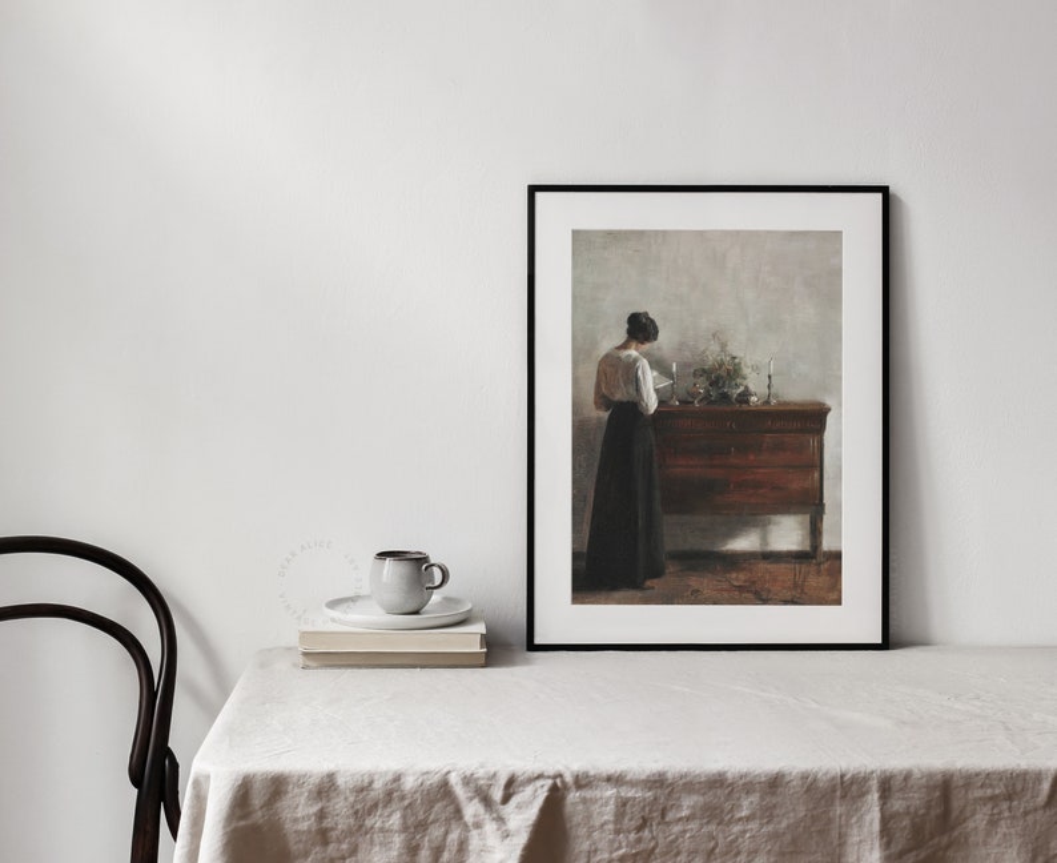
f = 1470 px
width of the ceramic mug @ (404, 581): 0.3 ft.
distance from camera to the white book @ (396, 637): 6.1 ft.
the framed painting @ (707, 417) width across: 1.6 ft.
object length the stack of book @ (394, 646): 0.8 ft.
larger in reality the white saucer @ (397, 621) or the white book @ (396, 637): The white book.
